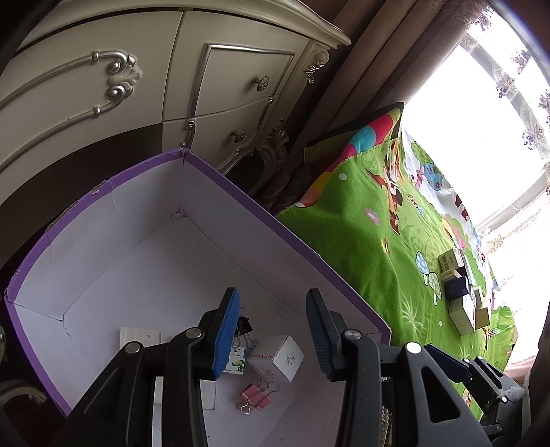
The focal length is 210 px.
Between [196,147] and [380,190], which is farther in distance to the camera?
[196,147]

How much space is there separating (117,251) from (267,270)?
18.5 cm

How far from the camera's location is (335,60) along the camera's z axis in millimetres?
326

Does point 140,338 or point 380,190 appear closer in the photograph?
point 140,338

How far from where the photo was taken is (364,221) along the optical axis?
0.208 m

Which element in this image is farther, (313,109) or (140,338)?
(313,109)

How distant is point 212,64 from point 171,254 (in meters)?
0.241

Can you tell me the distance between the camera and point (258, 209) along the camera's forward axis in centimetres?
19.2

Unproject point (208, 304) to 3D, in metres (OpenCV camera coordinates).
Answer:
(-0.075, 0.080, 0.238)

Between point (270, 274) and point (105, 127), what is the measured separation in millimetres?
262

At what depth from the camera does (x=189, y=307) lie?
0.744 ft

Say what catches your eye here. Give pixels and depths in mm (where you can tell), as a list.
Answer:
- cream dresser [137, 86]: 145 mm
- white cube box [276, 357]: 189 mm
- green cartoon cloth [378, 240]: 204 mm
- bright window [481, 120]
- purple box [240, 196]: 194 mm
- pink binder clip [256, 397]: 187 mm

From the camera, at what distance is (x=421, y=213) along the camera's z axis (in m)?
0.383

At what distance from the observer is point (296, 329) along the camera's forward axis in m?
0.266

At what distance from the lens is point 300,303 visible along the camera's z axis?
9.86 inches

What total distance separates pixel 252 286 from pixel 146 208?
165mm

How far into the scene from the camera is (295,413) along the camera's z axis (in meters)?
0.191

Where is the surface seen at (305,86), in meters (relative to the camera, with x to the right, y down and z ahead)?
(0.077, -0.337, 0.380)
